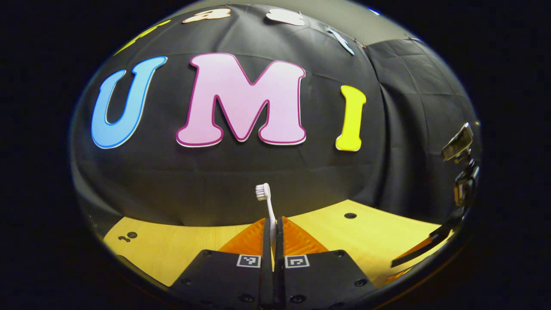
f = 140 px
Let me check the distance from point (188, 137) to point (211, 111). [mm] My estimate is 93 mm.
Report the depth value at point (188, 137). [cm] Close to 29.3 cm.
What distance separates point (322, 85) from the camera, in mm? I'd estimate 423 mm.
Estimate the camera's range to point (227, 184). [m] Around 0.363 m.
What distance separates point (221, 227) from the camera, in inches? Point (221, 227) sits about 15.3 in away.
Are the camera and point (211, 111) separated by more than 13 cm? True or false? true
